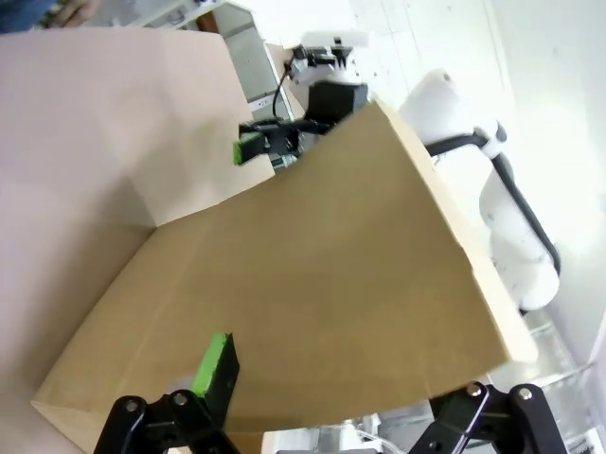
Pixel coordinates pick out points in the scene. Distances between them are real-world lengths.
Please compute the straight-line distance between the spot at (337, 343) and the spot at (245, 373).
approx. 0.041 m
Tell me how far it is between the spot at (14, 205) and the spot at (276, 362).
approx. 0.219 m
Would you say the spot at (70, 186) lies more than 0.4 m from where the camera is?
no
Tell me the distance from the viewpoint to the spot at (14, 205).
approx. 0.186 m
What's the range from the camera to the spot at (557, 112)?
approx. 1.925 m
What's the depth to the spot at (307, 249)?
approx. 0.174 m
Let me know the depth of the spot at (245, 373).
approx. 0.133 m
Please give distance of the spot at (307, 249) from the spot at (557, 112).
approx. 2.712 m
